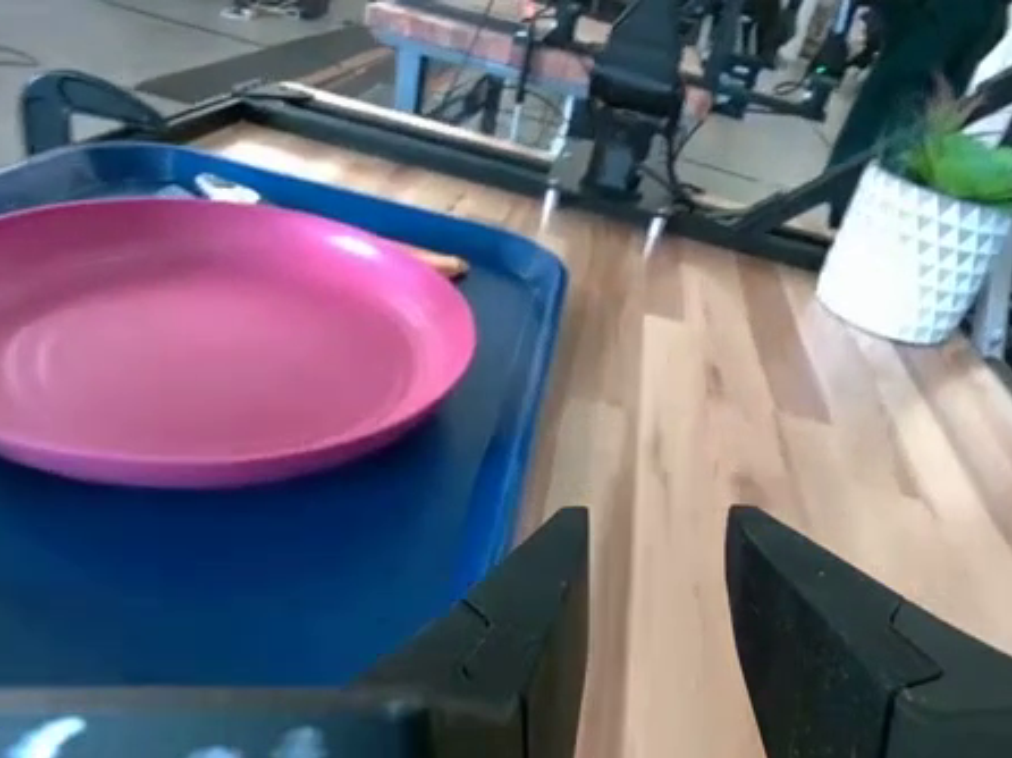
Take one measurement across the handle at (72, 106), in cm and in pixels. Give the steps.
Physical size ≈ 8.7 cm
Endpoints: (21, 116), (135, 96)
Size in pixels = √((135 − 21)² + (116 − 96)²) = 116 px
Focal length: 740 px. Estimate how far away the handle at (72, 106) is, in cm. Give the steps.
Depth = focal length × physical size ÷ size in pixels = 740 × 8.7 ÷ 116 = 55.5 cm
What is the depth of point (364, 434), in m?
0.30
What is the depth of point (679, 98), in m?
0.67
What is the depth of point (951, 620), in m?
0.36
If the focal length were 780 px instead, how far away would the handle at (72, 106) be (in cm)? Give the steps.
Depth = focal length × physical size ÷ size in pixels = 780 × 8.7 ÷ 116 = 58.5 cm
